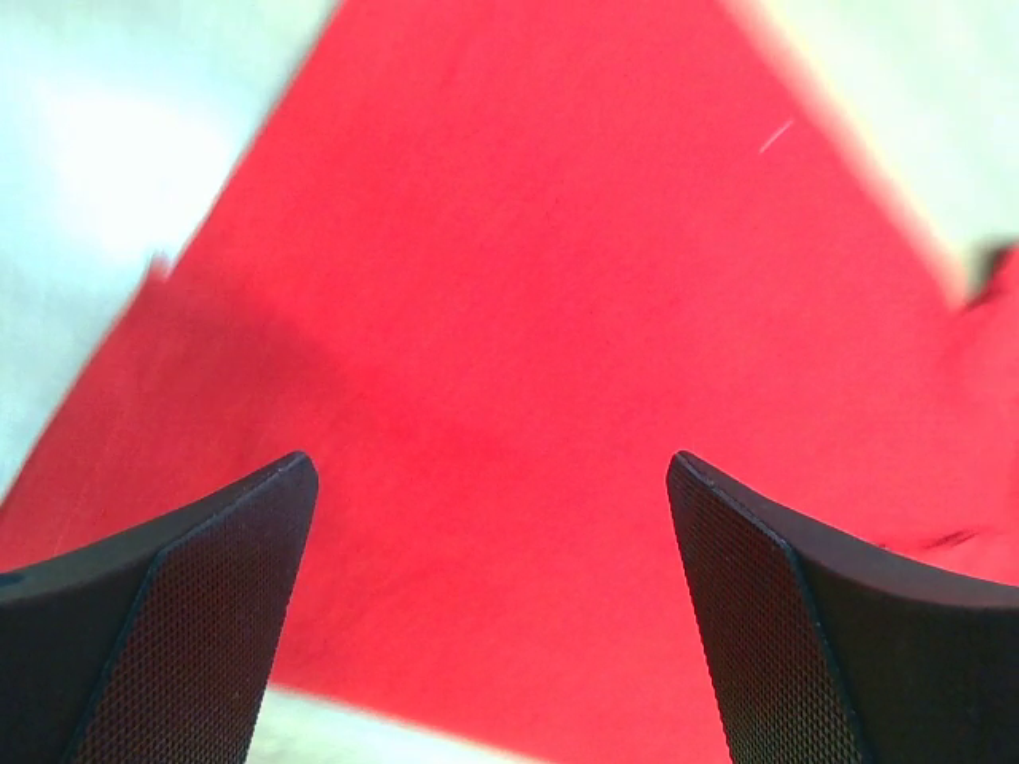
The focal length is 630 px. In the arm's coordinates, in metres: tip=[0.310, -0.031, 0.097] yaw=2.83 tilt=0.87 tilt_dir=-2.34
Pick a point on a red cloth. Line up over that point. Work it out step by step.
Red cloth: pixel (507, 263)
Spot straight below the gripper: (389, 418)
Offset right in the picture ≈ 0.046 m
Offset up in the picture ≈ 0.056 m
Picture right, in the arm's axes = (cos(yaw), sin(yaw)) = (cos(2.83), sin(2.83)) = (-0.952, 0.307)
Picture up, in the arm's axes = (-sin(yaw), cos(yaw)) = (-0.307, -0.952)
Move = offset right × picture right + offset up × picture up = 0.046 × (-0.952, 0.307) + 0.056 × (-0.307, -0.952) = (-0.061, -0.039) m
New position = tip + move = (0.310, -0.031) + (-0.061, -0.039) = (0.249, -0.070) m
Distance to move = √((-0.061)² + (-0.039)²) = 0.072 m
Lined up to begin with (within 0.02 m)? 0.072 ≥ 0.02, so no
